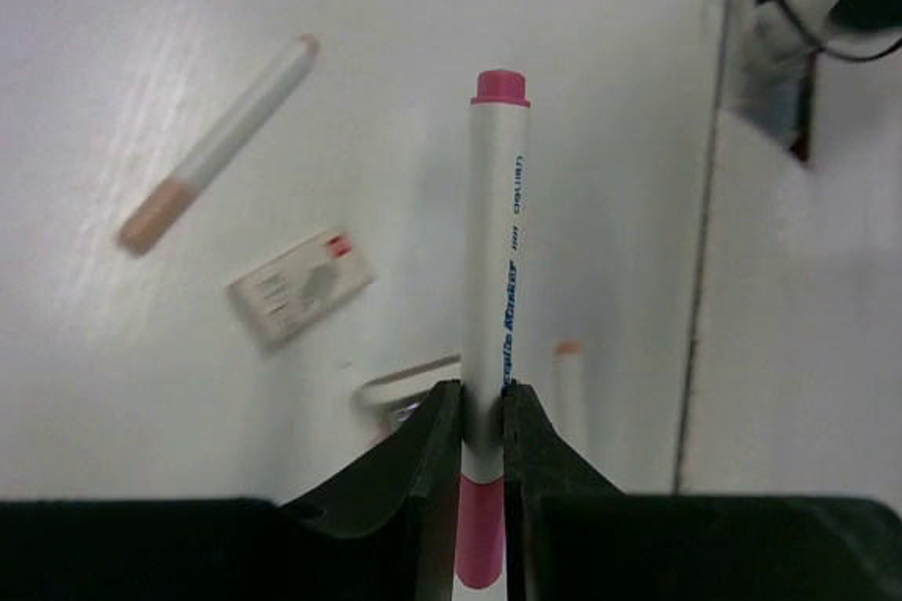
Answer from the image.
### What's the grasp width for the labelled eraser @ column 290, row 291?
0.030 m

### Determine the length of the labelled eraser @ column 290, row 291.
0.056 m

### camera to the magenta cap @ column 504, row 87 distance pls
0.127 m

